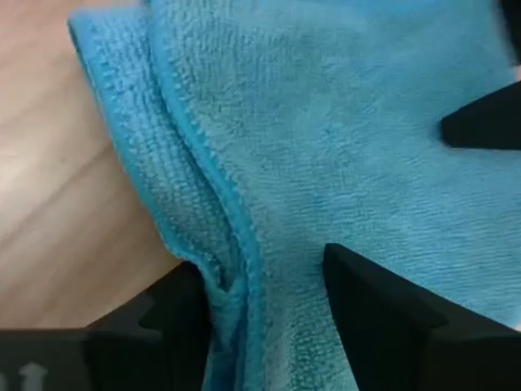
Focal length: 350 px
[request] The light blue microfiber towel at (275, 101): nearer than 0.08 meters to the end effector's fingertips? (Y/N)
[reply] Y.
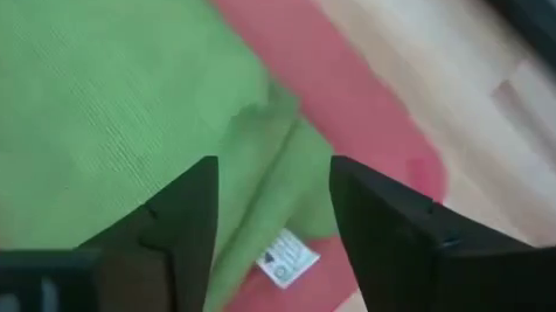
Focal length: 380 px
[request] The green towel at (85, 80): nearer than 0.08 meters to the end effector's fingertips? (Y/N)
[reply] N.
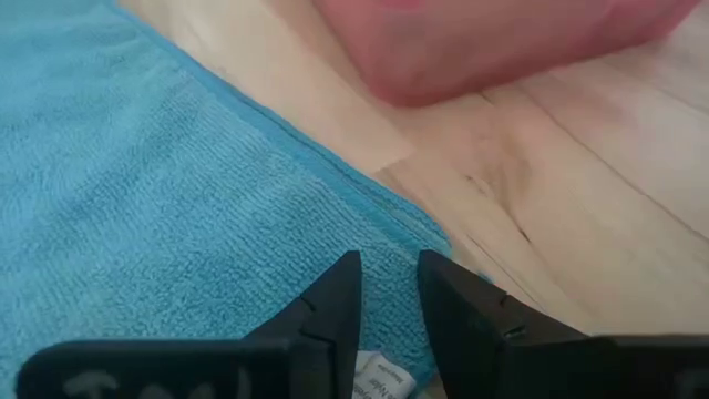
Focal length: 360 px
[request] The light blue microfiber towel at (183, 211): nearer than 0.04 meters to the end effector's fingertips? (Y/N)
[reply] N.
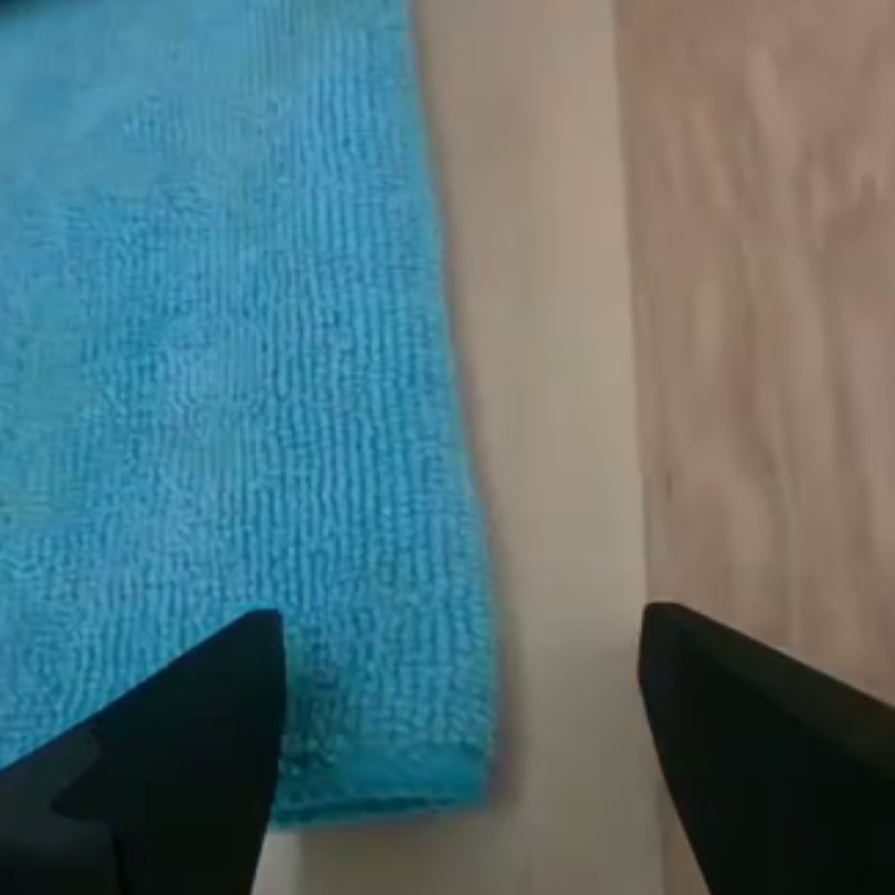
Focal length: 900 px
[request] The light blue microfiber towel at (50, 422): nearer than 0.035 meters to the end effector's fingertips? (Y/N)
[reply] N.
